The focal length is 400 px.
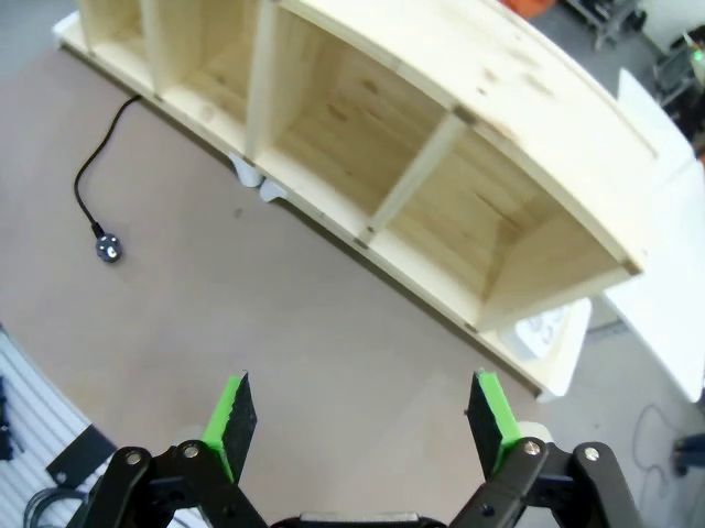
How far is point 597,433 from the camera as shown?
1683 mm

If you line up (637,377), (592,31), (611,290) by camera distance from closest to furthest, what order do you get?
(611,290), (637,377), (592,31)

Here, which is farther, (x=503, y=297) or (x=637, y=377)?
(x=637, y=377)

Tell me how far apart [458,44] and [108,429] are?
0.573m

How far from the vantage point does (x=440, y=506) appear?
505 millimetres

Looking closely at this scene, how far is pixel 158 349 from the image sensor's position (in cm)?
46.4

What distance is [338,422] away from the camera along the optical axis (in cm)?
50.4

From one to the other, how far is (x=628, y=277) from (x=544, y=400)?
36.6cm

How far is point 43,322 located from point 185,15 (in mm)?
450

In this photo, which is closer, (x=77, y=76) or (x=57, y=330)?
(x=57, y=330)

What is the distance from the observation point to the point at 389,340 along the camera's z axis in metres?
0.559

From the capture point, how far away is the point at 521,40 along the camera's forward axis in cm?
33.3

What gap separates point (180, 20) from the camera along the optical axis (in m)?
0.409

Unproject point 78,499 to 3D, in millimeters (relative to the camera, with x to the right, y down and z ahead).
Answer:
(-437, 362, 451)

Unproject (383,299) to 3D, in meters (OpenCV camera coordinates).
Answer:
(0.044, 0.038, 0.576)

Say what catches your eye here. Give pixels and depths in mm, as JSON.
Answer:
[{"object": "plug", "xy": [108, 250], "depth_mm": 447}]

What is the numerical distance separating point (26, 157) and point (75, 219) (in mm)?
171

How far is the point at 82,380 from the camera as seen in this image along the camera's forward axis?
418mm
